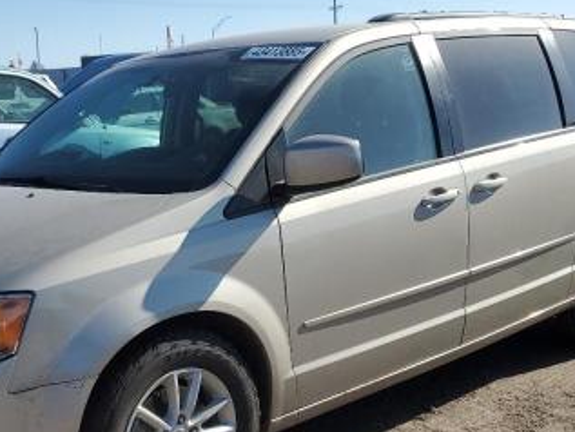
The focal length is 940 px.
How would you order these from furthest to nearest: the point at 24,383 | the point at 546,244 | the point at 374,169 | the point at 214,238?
the point at 546,244
the point at 374,169
the point at 214,238
the point at 24,383

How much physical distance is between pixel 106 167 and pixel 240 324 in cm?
99

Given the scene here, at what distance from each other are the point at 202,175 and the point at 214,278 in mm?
471

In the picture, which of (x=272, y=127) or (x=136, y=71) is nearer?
(x=272, y=127)

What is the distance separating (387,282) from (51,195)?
143cm

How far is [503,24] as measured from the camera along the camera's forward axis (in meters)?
5.08

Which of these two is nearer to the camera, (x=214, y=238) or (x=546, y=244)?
(x=214, y=238)

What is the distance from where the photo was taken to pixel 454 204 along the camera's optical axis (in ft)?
14.1

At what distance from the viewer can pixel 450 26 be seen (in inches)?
186

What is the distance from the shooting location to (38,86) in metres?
9.36

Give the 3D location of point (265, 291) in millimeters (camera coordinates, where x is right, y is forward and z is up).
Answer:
(-82, 3477, -278)

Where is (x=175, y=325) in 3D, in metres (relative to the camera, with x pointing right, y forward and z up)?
(-0.39, 3.24, -0.38)

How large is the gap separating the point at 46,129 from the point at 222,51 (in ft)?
3.13

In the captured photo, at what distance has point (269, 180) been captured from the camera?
3.60m

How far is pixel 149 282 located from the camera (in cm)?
313

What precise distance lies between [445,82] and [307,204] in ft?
3.88

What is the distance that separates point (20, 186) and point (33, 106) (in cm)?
541

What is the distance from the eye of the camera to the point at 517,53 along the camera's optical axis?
505 centimetres

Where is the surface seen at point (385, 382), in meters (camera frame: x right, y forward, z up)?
(0.42, 4.12, -0.72)

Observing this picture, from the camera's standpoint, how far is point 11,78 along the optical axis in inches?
358

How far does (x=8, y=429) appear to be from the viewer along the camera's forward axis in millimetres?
2832

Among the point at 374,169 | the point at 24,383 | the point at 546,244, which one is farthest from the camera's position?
the point at 546,244

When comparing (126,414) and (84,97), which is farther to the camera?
(84,97)
